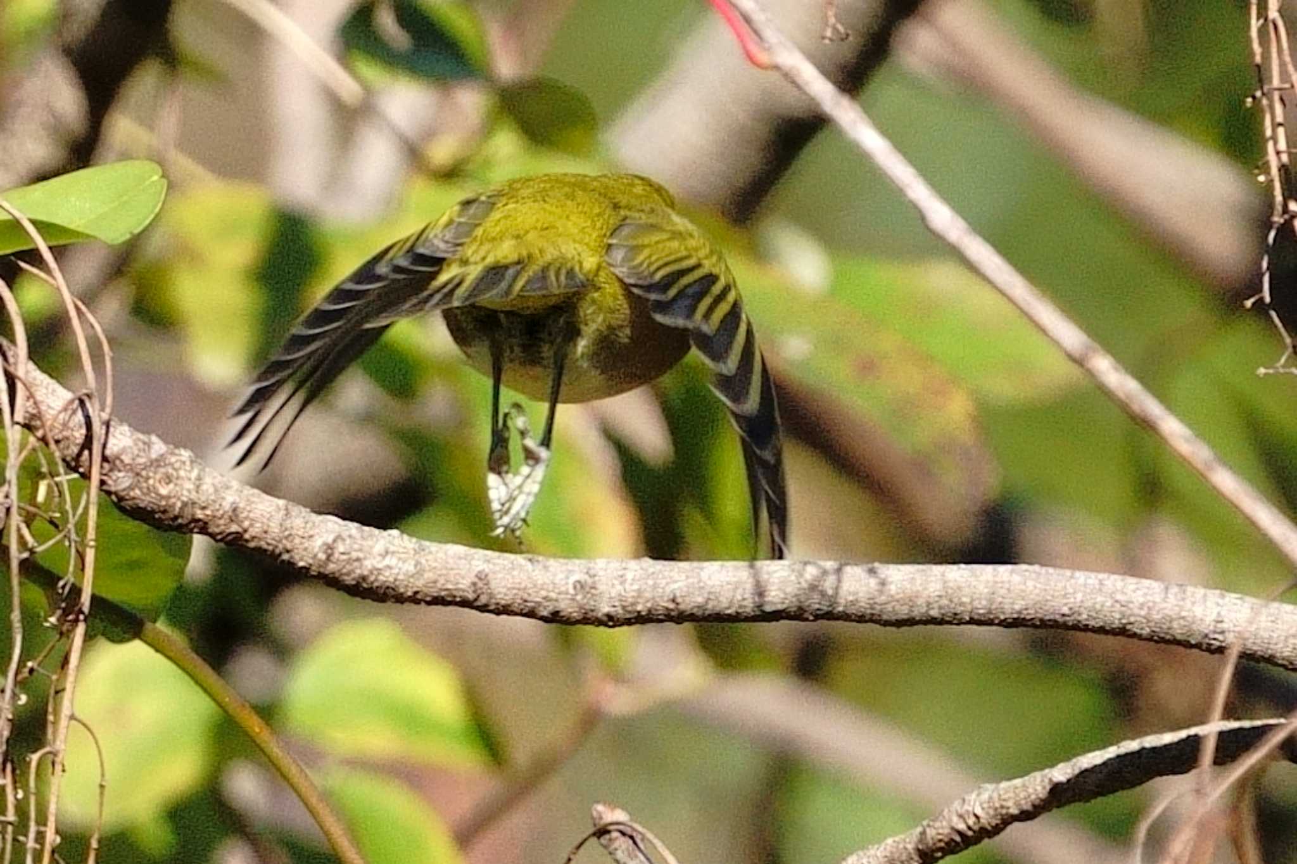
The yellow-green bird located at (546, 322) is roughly 0.082 meters across.
